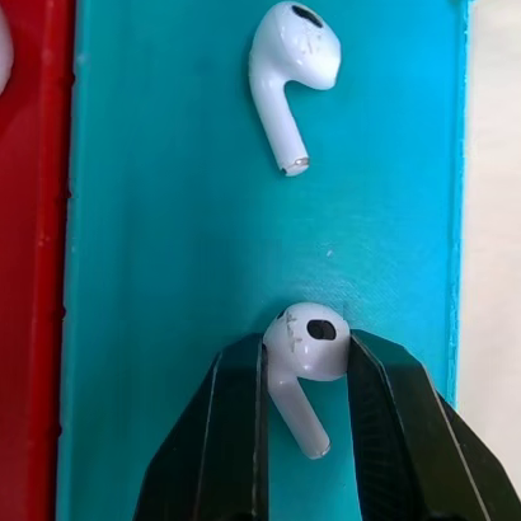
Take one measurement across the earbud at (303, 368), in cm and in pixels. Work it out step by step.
True size ≈ 2.7 cm
Endpoints: (296, 439), (310, 303)
Apparent size = sqrt((310 - 296)^2 + (439 - 303)^2) = 137 px
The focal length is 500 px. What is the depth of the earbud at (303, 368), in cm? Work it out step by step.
Depth = focal length * true size / apparent size = 500 * 2.7 / 137 = 9.9 cm
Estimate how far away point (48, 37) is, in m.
0.09
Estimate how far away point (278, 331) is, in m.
0.09
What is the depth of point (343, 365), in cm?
9.1
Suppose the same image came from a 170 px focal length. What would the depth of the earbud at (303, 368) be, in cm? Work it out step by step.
Depth = focal length * true size / apparent size = 170 * 2.7 / 137 = 3.4 cm
